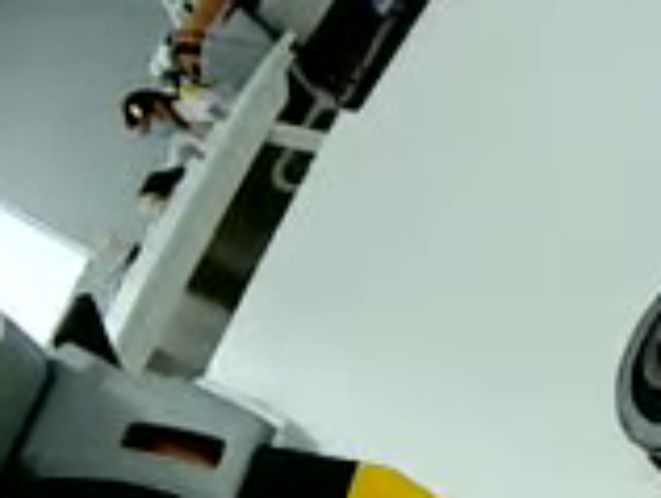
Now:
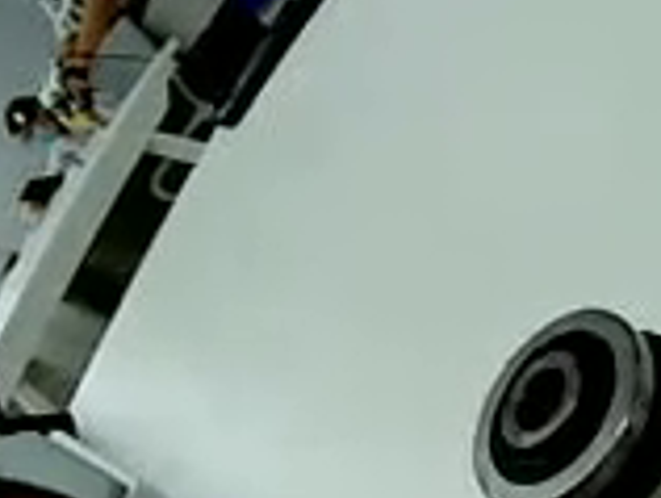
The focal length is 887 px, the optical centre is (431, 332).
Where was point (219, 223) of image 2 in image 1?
[346, 202]
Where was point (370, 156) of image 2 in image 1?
[497, 128]
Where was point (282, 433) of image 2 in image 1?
[416, 398]
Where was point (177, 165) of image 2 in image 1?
[299, 154]
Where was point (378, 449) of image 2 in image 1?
[515, 408]
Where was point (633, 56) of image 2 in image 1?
out of view
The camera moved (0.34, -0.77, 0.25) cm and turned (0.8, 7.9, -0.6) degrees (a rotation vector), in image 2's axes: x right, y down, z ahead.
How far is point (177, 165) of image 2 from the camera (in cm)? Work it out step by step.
Same point in image 1: (299, 154)
Lens distortion: too large to triangulate
Depth by eye ≈ 211.6 cm
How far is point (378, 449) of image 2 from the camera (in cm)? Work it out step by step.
Same point in image 1: (515, 408)
Lens distortion: small
Corrected for the turn = (515, 408) rotated by (-0.8, -7.9, 0.6) degrees = (392, 420)
Disparity in y = 420 − 449 = -29 px
Pixels from centre = 420 − 332 = 88 px
Depth = (focal length × move down − pixels from centre × move ahead) / disparity = (887 × (-0.77) − 88 × 0.25) / (-29) = (-682.99 − 22) / (-29) = -704.99 / (-29) = 24.3 cm
